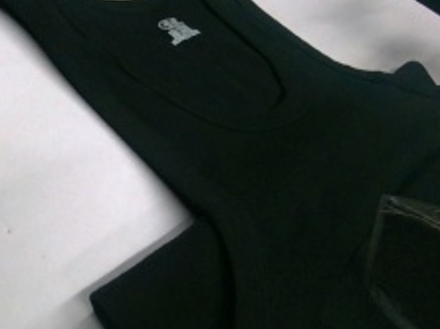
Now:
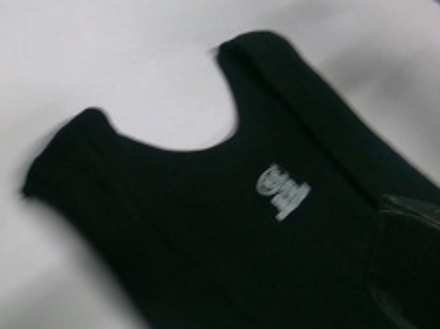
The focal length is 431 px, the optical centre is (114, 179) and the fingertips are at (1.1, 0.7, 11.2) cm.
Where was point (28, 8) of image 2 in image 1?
out of view
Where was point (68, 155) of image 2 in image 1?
out of view
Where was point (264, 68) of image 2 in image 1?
out of view
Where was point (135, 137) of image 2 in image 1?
out of view
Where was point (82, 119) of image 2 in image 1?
out of view
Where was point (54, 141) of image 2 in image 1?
out of view
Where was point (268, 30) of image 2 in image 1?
out of view
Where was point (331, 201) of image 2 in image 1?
[217, 40]
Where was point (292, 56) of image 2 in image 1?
out of view
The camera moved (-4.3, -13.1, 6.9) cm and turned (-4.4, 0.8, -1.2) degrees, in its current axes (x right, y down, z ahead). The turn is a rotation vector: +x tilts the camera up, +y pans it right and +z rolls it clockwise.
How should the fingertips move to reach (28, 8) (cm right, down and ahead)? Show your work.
Match in image 1: out of view, so can't triangulate
Estimated depth ≈ 23.4 cm
Right of the camera = (x - centre x) * depth / focal length = (28 - 114) * 23.4 / 431 = -4.7 cm
Down from the camera = (y - centre y) * depth / focal length = (8 - 179) * 23.4 / 431 = -9.3 cm
From the fingertips = (right, down, depth) - fingertips = (-4.7, -9.3, 23.4) - (1.1, 0.7, 11.2) = (-5.8, -10.0, 12.2) cm
Between the fingers? no
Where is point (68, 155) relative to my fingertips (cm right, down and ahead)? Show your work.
Match in image 1: out of view, so can't triangulate
Estimated depth ≈ 18.2 cm
Right of the camera = (x - centre x) * depth / focal length = (68 - 114) * 18.2 / 431 = -1.9 cm
Down from the camera = (y - centre y) * depth / focal length = (155 - 179) * 18.2 / 431 = -1.0 cm
From the fingertips = (right, down, depth) - fingertips = (-1.9, -1.0, 18.2) - (1.1, 0.7, 11.2) = (-3.0, -1.7, 7.0) cm
Between the fingers? no
